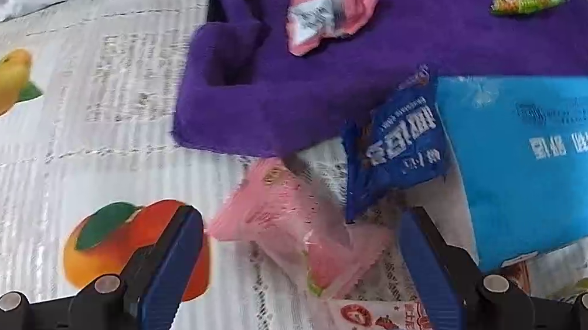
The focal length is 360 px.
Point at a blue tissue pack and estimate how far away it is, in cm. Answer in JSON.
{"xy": [556, 158], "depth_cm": 12.7}
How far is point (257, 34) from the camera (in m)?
0.223
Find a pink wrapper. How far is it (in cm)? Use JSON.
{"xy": [279, 210], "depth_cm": 14.9}
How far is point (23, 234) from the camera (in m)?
0.153
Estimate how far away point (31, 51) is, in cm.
22.7
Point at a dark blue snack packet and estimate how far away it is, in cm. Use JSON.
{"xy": [400, 150], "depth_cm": 13.6}
